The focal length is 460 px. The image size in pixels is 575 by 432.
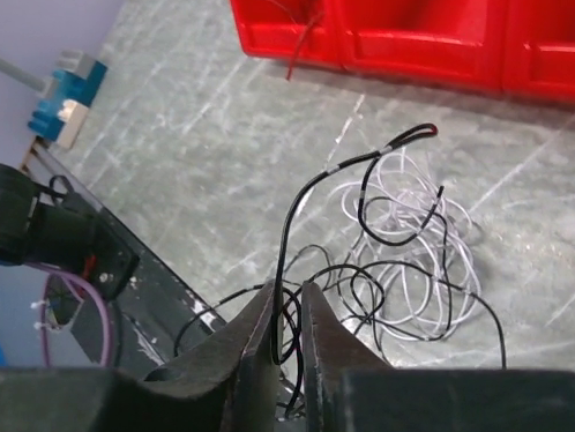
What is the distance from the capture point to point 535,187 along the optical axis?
0.25m

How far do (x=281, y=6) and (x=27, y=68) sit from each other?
0.46 meters

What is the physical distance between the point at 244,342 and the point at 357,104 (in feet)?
0.96

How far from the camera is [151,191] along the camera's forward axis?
1.619 feet

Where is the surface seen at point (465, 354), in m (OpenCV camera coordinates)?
(0.101, 0.078, 0.249)

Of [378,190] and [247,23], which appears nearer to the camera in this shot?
[378,190]

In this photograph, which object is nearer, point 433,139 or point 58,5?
point 433,139

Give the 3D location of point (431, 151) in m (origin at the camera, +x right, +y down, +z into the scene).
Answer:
(0.097, -0.043, 0.302)

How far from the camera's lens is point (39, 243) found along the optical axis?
46.1 centimetres

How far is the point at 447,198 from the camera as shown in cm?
28.5

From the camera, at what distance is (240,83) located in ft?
1.50

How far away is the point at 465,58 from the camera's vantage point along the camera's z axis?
26.1 centimetres

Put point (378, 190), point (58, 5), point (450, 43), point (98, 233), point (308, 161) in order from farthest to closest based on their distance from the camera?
point (58, 5)
point (98, 233)
point (308, 161)
point (378, 190)
point (450, 43)

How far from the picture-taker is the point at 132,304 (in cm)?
45.0

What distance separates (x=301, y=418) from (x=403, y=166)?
7.26 inches

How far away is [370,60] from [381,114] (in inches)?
1.63

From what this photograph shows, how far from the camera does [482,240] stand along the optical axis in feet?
0.86

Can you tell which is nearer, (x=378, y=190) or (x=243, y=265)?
(x=378, y=190)

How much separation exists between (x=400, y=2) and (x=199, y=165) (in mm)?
234

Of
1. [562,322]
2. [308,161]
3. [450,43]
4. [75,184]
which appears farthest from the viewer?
[75,184]

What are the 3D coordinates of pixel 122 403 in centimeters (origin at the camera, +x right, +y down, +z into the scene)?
(-1.5, 1.7, 4.1)

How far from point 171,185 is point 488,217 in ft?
1.05

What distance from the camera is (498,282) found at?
250 mm
